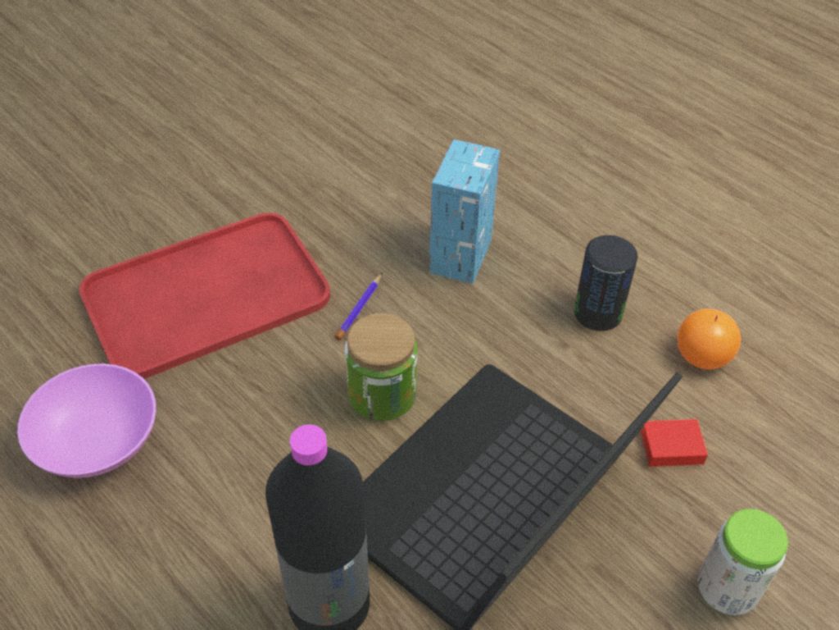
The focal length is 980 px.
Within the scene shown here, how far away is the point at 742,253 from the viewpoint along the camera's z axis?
1.410m

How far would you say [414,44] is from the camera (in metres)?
1.744

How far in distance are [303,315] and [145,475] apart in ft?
0.986

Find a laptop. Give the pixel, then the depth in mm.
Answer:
(482, 492), 1130 mm

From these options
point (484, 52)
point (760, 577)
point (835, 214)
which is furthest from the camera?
point (484, 52)

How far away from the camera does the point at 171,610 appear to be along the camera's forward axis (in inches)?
41.14

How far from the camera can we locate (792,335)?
4.295ft

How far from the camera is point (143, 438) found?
3.714 ft

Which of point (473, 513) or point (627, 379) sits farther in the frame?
point (627, 379)

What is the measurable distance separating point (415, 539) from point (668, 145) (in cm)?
81.4

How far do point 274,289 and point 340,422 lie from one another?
9.46 inches

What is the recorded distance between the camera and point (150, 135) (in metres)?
1.568

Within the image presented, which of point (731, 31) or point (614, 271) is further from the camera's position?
point (731, 31)

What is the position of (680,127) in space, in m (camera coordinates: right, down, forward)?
(0.426, -0.306, 1.598)

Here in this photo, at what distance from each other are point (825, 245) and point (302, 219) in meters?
0.764

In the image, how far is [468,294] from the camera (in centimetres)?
135.1

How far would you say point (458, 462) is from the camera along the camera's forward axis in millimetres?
1157

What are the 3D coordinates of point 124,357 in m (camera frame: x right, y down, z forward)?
(-0.382, 0.055, 1.266)

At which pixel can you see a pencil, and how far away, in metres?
(357, 308), 1.318 metres
